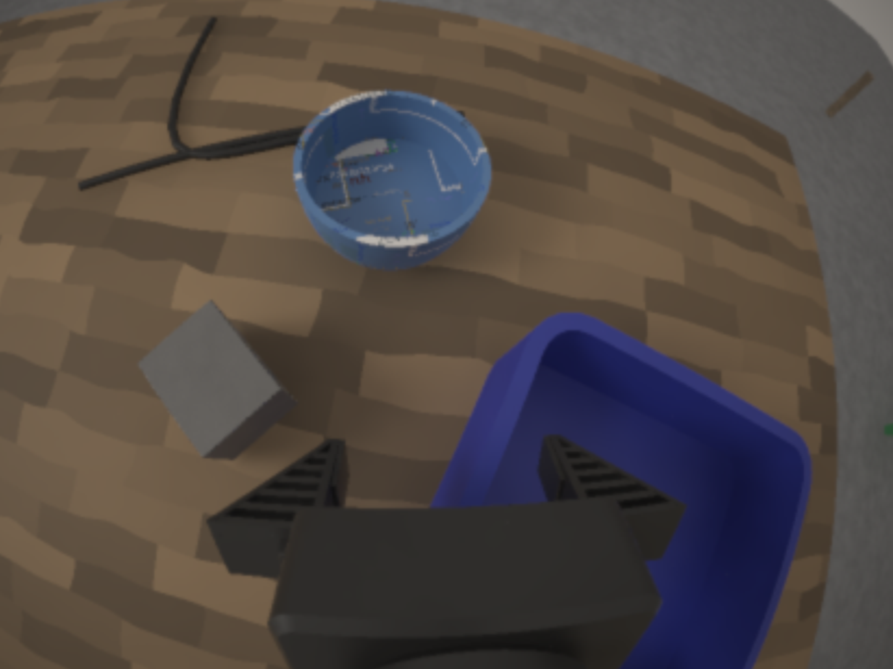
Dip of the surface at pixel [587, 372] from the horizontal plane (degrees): 89°
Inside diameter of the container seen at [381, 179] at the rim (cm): 9 centimeters
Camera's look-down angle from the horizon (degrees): 71°
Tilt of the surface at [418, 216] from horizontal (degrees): 0°
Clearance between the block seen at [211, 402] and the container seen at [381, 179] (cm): 6 centimeters
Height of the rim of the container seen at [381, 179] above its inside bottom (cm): 3 centimeters
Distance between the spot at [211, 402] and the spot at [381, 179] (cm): 15 centimeters
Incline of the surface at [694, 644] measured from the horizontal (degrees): 90°
